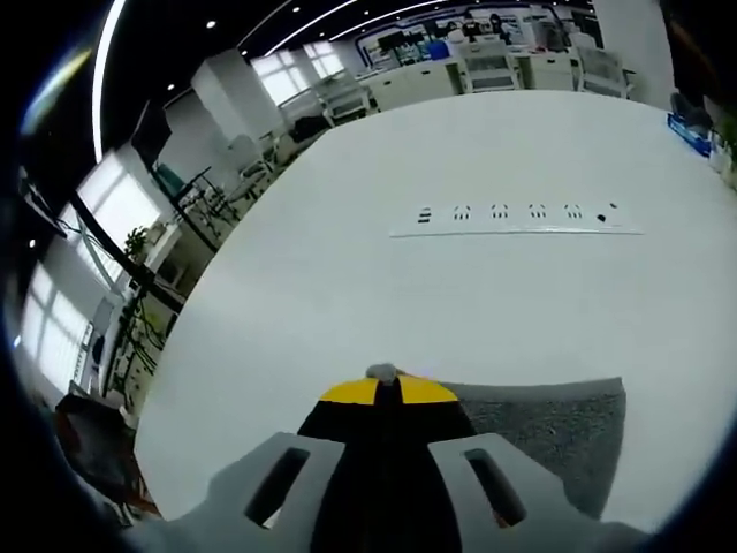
Between pixel (x=439, y=86) and the white power strip at (x=519, y=216), the more distant from the lens is pixel (x=439, y=86).
Seen from the camera, pixel (x=220, y=288) lies at a depth of 38 centimetres.
The distance from the camera to pixel (x=344, y=100) comes out to 210 centimetres.
In the real scene, the white power strip at (x=519, y=216) and pixel (x=223, y=214) are separated by 326 centimetres, point to point.
Of pixel (x=301, y=300) and pixel (x=425, y=351), the camera is farther from pixel (x=301, y=300).
